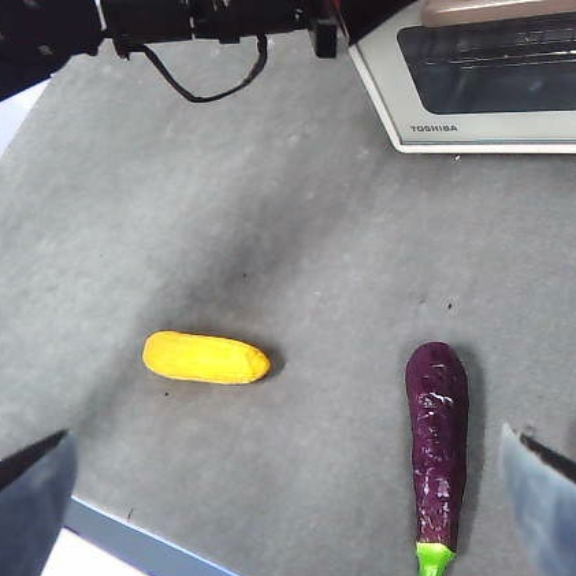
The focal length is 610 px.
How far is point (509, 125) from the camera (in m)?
0.49
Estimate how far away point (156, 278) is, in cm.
67.4
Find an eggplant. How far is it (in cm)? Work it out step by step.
Pixel: (437, 379)
Endpoints: (434, 342), (447, 562)
Size in pixels = sqrt((447 - 434)**2 + (562 - 342)**2) = 220 px
Actual size ~ 15.1 cm
Depth = focal length * actual size / size in pixels = 610 * 15.1 / 220 = 41.9 cm
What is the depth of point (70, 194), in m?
0.82
